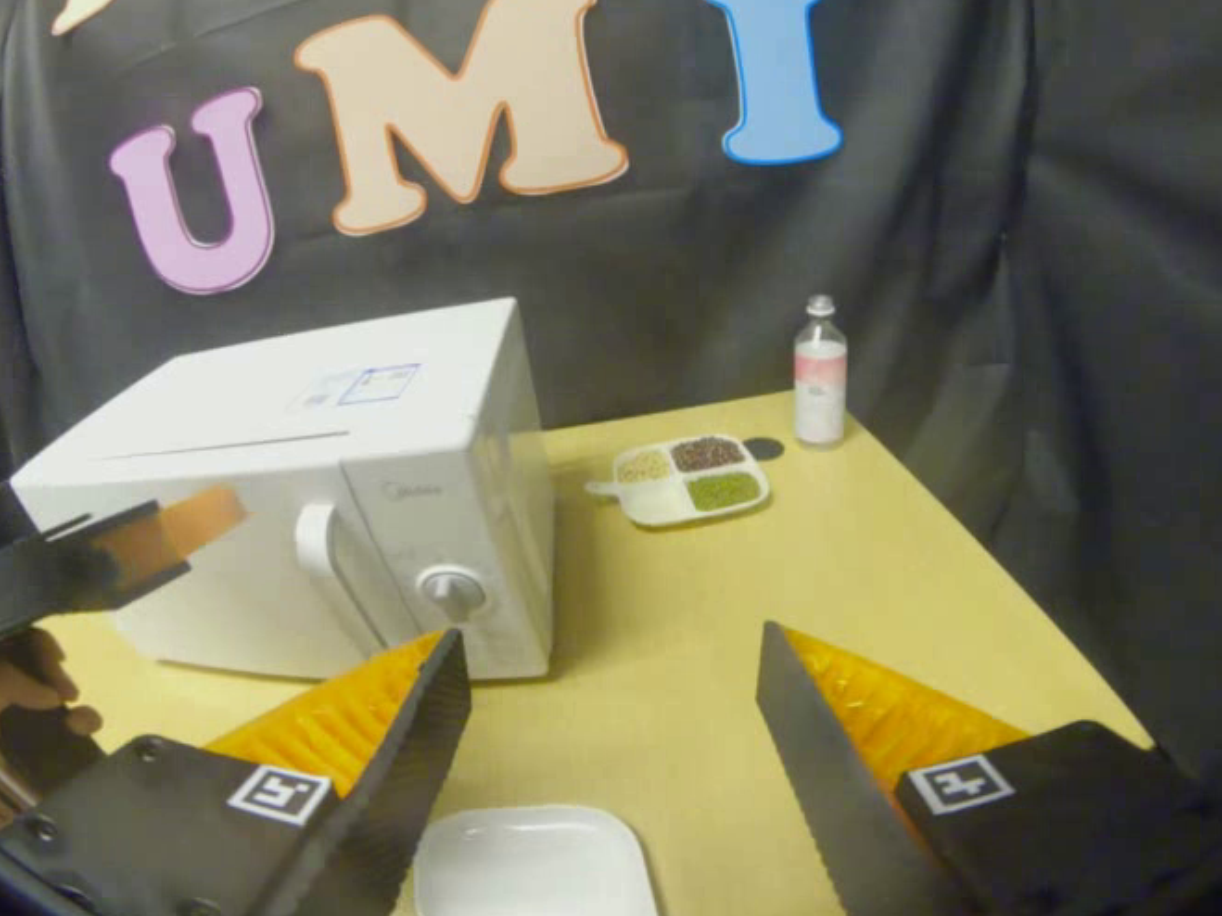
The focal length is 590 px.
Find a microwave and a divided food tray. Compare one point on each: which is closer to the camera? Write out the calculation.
Microwave: pixel (362, 421), depth ≈ 33.9 cm
Divided food tray: pixel (692, 477), depth ≈ 64.5 cm
Comparison: 33.9 < 64.5
Closer to the camera: microwave
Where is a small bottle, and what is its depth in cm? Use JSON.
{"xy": [816, 343], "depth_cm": 61.8}
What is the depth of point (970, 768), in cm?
6.2
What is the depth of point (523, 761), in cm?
34.0
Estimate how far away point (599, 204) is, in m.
0.691
